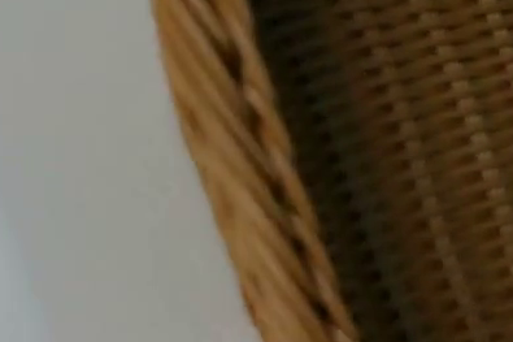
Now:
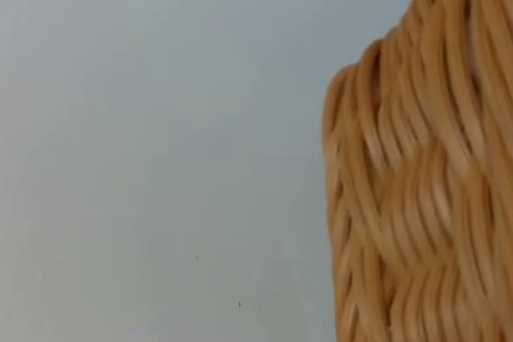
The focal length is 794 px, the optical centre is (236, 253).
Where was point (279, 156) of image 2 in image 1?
out of view
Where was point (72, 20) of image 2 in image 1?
out of view
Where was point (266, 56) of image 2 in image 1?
out of view
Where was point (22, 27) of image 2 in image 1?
out of view
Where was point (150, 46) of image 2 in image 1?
out of view
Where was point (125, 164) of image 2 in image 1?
out of view
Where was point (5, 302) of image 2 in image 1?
out of view
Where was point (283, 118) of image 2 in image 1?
out of view
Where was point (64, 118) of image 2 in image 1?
out of view
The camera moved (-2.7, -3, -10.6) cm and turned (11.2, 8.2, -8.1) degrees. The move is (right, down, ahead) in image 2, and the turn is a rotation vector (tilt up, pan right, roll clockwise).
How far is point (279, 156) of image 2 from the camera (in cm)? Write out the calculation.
Match in image 1: out of view, so can't triangulate
Depth by eye ≈ 36.1 cm
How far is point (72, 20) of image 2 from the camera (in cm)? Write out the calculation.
Match in image 1: out of view, so can't triangulate
Depth by eye ≈ 32.6 cm
